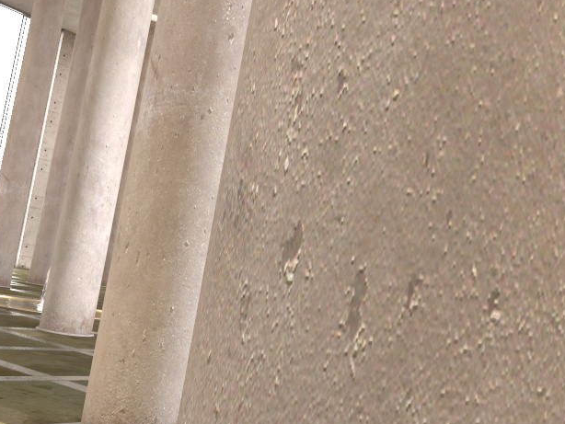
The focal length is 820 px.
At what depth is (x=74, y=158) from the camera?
13.1m

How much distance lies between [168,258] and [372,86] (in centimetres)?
496

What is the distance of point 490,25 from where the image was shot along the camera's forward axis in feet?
3.77

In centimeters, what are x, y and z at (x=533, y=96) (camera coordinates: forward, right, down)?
(114, 36, -17)

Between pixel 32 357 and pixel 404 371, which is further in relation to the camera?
pixel 32 357

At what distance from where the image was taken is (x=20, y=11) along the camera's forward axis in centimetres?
3462

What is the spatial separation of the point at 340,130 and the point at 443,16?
221 millimetres

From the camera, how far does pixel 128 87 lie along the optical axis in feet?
43.3

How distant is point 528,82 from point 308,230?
0.38m

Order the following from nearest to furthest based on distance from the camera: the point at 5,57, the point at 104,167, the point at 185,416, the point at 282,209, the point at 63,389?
1. the point at 282,209
2. the point at 185,416
3. the point at 63,389
4. the point at 104,167
5. the point at 5,57

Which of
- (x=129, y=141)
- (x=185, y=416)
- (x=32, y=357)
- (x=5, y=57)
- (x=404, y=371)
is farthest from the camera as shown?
(x=5, y=57)

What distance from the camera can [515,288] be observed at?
44.2 inches

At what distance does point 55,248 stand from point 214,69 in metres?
7.66

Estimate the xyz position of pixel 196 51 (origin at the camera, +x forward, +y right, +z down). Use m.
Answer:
(6.14, -0.64, -1.19)

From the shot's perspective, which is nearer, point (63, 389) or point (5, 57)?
point (63, 389)

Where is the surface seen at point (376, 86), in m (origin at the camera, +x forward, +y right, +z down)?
(1.18, 0.14, -0.18)

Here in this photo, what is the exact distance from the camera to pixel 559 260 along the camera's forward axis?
1141 millimetres

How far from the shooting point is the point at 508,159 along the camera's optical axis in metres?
1.13

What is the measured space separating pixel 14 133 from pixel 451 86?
21882mm

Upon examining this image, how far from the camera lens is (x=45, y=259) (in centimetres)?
2524

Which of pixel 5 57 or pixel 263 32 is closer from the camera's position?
pixel 263 32

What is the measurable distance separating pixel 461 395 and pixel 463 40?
1.64 ft

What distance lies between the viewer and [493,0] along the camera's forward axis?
45.4 inches
